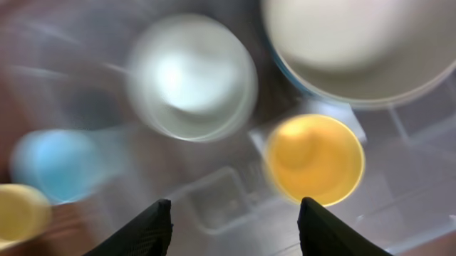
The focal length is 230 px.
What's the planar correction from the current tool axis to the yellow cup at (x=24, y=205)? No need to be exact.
left 9 inches, then down 5 inches
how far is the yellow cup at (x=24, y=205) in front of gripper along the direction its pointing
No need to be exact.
~5 inches
